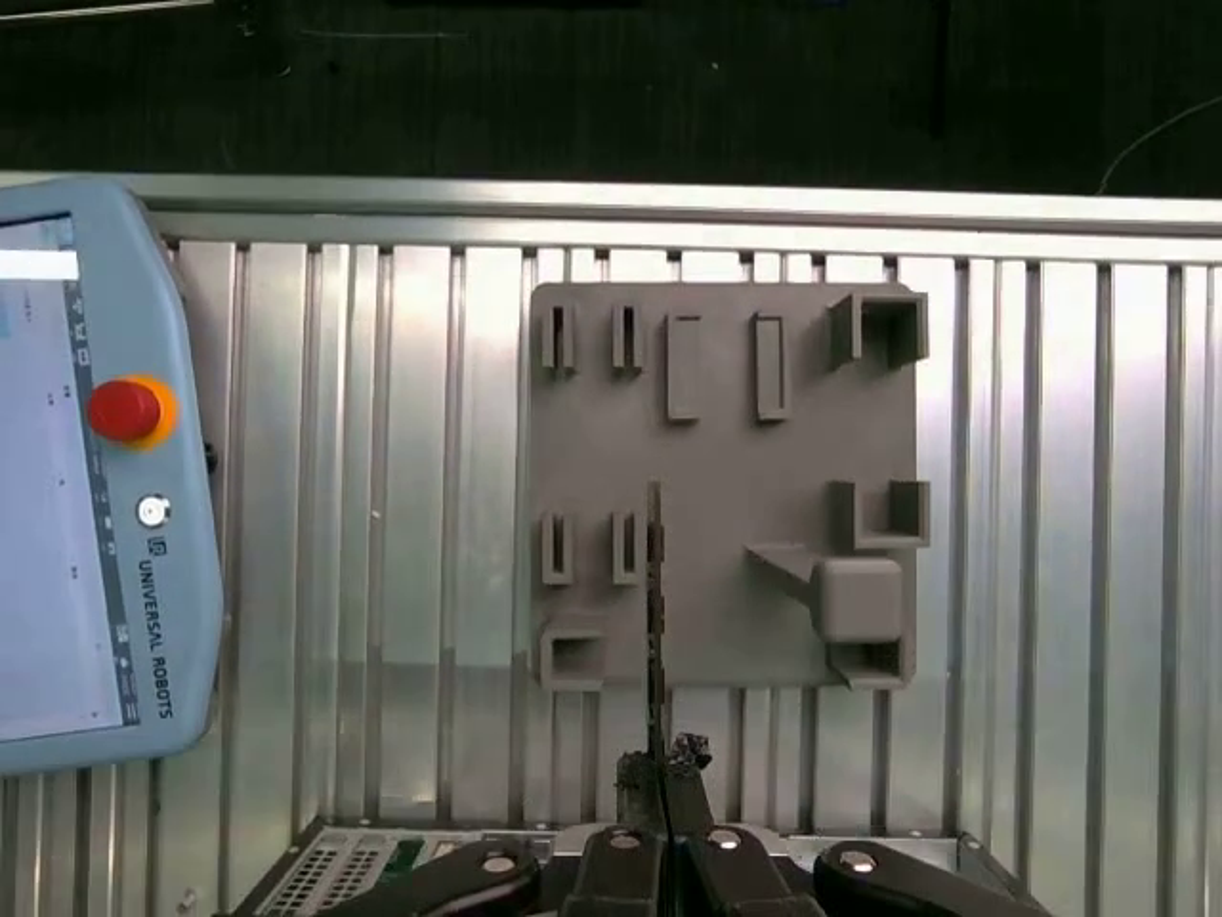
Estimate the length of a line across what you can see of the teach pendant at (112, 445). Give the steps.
Real span ≈ 29.2 cm
Opposite edges: (112, 180), (112, 763)
Span in the image = 763 − 180 = 583 px
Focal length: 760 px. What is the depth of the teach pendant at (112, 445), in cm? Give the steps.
Distance from the camera = focal length × real span ÷ span in the image = 760 × 29.2 ÷ 583 = 38.1 cm
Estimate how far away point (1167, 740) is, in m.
0.411
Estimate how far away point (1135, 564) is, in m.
0.412
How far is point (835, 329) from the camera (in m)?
0.395
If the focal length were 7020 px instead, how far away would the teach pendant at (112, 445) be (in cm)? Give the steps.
Distance from the camera = focal length × real span ÷ span in the image = 7020 × 29.2 ÷ 583 = 351.6 cm
